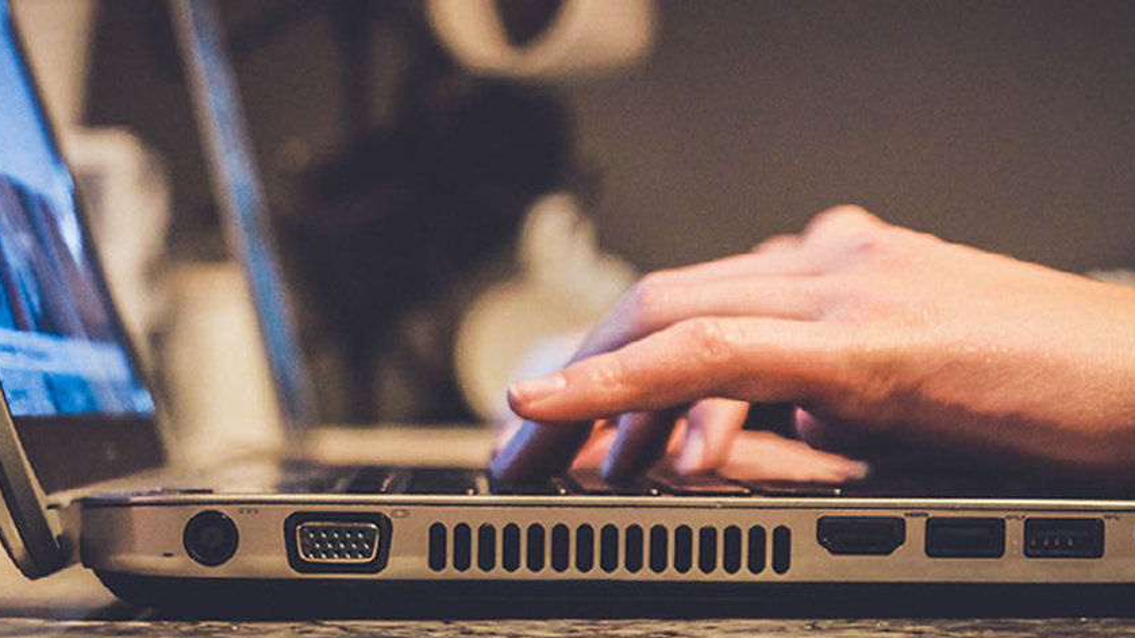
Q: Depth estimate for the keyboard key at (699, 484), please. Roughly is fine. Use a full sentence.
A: Looking through the camera, the keyboard key at (699, 484) is about 27 cm away.
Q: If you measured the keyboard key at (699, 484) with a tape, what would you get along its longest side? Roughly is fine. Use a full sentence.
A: A ruler laid along the keyboard key at (699, 484) would read about 2 cm.
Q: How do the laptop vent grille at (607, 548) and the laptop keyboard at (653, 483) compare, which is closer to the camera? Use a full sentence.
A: Of the laptop keyboard at (653, 483) and the laptop vent grille at (607, 548), the one nearer the lens is the laptop vent grille.
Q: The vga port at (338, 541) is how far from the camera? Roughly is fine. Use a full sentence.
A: The vga port at (338, 541) has a depth from the camera of 23 cm.
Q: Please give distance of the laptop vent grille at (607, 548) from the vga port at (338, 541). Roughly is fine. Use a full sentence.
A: A straight line from the laptop vent grille at (607, 548) to the vga port at (338, 541) would be 4 cm long.
